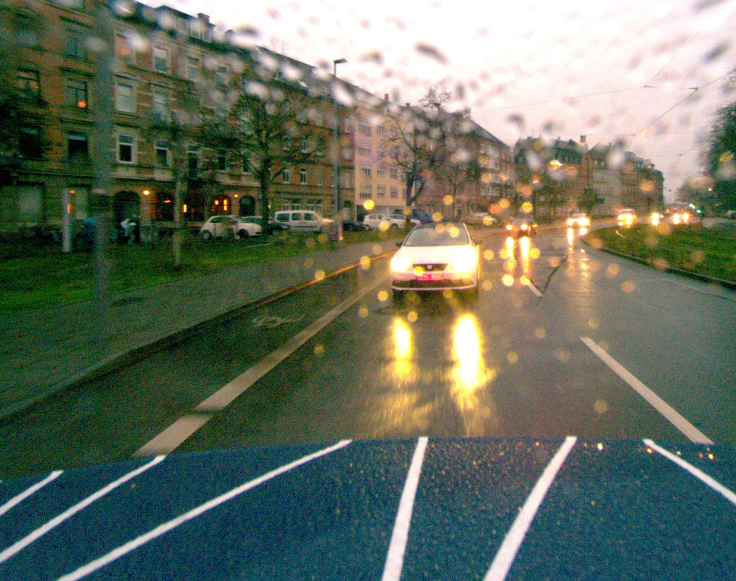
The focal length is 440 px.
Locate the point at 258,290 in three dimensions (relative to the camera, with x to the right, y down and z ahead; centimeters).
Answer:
(-239, -6, 1056)

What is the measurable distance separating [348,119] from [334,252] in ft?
122

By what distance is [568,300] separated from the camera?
8.18m

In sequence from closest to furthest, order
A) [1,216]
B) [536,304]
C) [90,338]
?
[90,338]
[536,304]
[1,216]

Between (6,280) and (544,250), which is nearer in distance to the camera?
(6,280)

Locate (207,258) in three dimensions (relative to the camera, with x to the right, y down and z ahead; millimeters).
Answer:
(-5633, -1245, 16774)

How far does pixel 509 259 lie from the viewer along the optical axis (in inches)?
627

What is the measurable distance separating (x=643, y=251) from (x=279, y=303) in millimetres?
13531

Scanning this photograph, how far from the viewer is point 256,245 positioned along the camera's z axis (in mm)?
22347

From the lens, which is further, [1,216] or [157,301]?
[1,216]

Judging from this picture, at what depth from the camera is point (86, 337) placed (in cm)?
602

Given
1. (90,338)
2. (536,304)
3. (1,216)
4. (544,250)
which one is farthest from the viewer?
(1,216)

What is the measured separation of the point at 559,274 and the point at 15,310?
11721 mm

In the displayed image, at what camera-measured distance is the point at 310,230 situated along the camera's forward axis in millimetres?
31452

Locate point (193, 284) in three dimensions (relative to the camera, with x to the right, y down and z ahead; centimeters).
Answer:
(-409, -23, 1135)

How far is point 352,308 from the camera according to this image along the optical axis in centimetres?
861

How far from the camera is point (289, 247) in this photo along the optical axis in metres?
21.9

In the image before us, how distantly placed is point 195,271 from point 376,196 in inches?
1770

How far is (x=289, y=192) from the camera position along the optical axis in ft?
148

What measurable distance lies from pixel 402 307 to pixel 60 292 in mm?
7483

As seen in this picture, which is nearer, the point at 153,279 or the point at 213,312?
the point at 213,312

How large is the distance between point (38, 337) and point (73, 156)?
33.8 meters

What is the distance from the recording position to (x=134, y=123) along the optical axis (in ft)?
109
